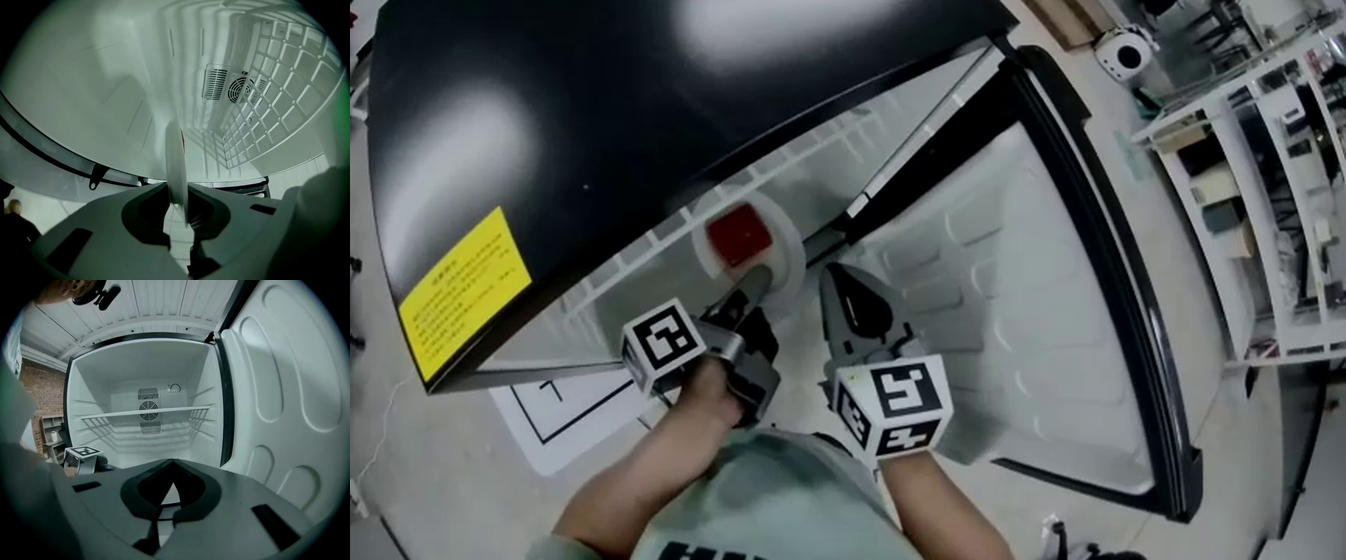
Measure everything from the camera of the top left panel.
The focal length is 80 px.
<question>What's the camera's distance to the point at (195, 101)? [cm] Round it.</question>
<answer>Close to 22 centimeters.</answer>
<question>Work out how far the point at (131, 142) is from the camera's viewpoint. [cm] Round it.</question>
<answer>It's about 15 centimeters away.</answer>
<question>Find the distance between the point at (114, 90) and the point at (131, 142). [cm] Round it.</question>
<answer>10 centimeters</answer>
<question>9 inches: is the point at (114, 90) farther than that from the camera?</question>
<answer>no</answer>
